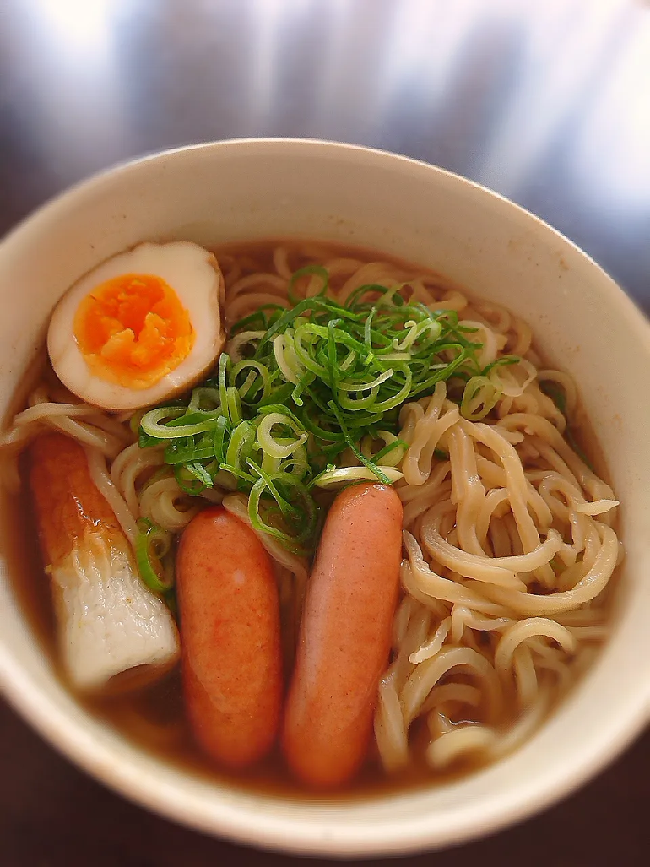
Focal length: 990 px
- distance the white egg white located at 191,297 and the orange egg yolk located at 133,330
A rough figure will do.
- Around 20 mm, point to point.
- Can I get the width of the halved boiled egg located at 138,326? A rough figure will do.
- My estimate is 42 mm.
- I'm about to grab the white egg white located at 191,297. How wide is it? A rough figure will do.
- I'd say 42 mm.
- Please, the length of the sliced green onion located at 154,556? A rough figure will do.
- It measures roughly 21 mm.
- What size is the pink sausage located at 345,635 along its longest edge? A rough figure will do.
- Maybe 78 mm.
- Width of the orange egg yolk located at 133,330 greater than 20 mm?
- Yes
